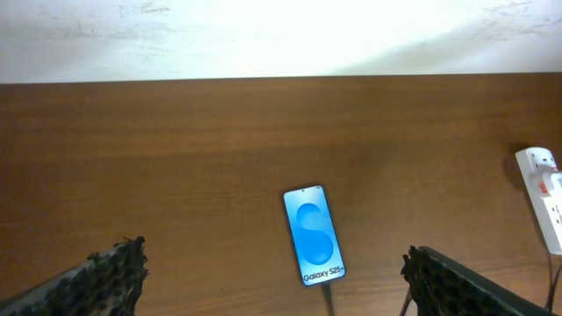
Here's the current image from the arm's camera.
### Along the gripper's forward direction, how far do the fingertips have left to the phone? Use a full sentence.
Along the gripper's pointing direction, the phone lies ahead of the fingertips by 12.2 inches.

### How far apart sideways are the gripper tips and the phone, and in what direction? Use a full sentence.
The arm's lateral step to align the jaws with the phone is 2.1 inches right.

